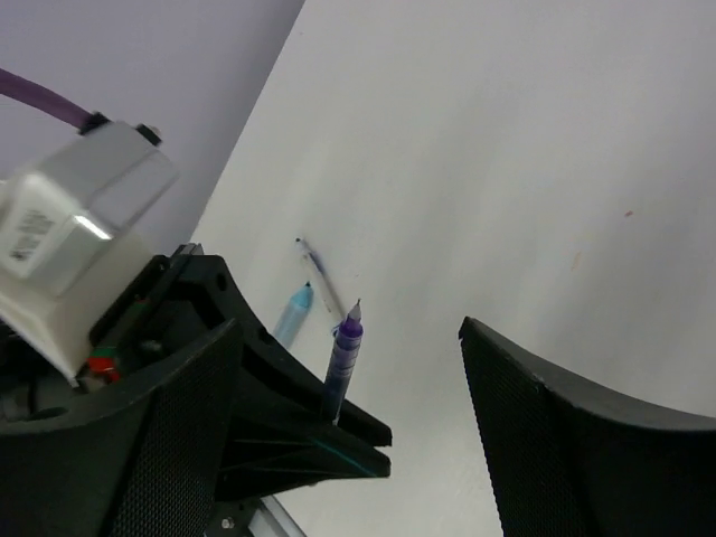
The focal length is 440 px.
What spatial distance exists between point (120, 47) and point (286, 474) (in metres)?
0.607

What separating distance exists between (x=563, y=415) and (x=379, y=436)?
0.456 feet

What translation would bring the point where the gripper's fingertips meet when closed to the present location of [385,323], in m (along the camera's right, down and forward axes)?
(0.028, 0.028, 0.242)

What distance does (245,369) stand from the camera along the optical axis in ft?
0.569

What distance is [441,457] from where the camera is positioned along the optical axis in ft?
1.064

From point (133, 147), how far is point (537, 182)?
0.980 ft

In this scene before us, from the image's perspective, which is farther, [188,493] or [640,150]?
[640,150]

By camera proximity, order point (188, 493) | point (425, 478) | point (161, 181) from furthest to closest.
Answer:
point (425, 478)
point (161, 181)
point (188, 493)

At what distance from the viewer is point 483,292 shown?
34.1 centimetres

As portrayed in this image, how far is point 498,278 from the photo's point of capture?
33.7 cm

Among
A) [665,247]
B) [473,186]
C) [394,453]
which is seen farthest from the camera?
[473,186]

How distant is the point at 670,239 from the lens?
0.273 metres

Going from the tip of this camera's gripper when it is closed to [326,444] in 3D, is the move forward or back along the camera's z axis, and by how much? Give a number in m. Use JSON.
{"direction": "forward", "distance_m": 0.033}

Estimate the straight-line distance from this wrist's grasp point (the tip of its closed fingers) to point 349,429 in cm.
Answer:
7.0

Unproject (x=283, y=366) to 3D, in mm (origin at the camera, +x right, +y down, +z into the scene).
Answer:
(-31, 41, 187)

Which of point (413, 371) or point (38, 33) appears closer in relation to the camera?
point (413, 371)

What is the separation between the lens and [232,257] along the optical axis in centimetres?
57.6

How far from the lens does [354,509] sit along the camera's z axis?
0.356 meters

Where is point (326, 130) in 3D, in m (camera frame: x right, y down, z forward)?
(-0.036, -0.169, 0.530)

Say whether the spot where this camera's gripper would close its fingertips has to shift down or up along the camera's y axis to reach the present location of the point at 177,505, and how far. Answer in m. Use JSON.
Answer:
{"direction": "down", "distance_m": 0.030}

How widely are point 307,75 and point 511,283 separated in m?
0.422

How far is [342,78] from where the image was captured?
53.9 centimetres

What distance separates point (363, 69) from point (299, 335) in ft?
1.048

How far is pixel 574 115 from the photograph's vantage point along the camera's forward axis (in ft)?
1.104

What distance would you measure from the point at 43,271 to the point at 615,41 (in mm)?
398

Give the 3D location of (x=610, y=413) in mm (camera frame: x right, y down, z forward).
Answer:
(42, 24, 72)

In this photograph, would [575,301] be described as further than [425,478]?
No
